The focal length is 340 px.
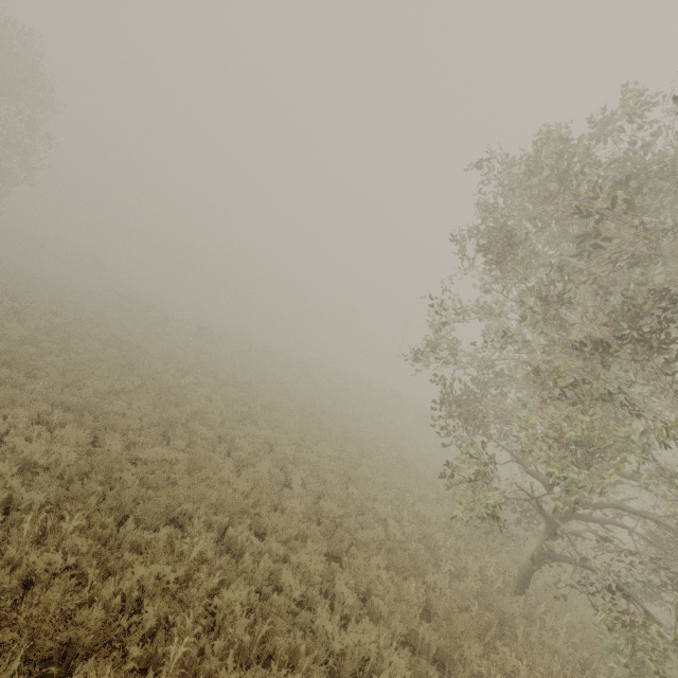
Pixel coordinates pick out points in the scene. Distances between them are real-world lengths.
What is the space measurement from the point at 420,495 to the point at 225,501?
7.47m

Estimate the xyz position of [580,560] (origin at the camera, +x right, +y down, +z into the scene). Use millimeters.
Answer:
(5060, 4660, 7117)

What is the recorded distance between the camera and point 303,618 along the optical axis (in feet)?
17.9

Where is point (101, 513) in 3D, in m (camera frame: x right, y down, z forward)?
(-4.12, 3.02, 5.88)

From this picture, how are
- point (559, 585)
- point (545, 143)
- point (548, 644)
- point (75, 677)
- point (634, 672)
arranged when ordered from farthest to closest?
point (559, 585) > point (545, 143) > point (548, 644) > point (634, 672) > point (75, 677)

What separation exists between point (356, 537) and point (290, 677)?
467 centimetres

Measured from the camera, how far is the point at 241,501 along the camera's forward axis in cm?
736

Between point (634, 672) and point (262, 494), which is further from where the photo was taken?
point (262, 494)

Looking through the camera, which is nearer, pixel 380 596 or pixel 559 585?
pixel 380 596

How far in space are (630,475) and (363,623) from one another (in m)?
6.34

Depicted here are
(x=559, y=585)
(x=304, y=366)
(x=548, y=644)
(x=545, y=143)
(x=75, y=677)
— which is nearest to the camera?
(x=75, y=677)

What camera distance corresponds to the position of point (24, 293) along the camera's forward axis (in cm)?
2073

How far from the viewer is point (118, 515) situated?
5.87 meters

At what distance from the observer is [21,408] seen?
7.86 meters

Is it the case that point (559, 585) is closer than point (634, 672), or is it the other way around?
point (634, 672)

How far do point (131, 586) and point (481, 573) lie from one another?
282 inches

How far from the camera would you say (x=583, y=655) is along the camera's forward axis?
7074mm

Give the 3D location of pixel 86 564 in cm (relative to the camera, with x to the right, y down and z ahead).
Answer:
(-354, 315, 475)

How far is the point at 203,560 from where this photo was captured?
602 centimetres

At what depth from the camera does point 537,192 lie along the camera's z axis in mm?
8008

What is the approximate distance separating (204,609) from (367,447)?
12589 millimetres
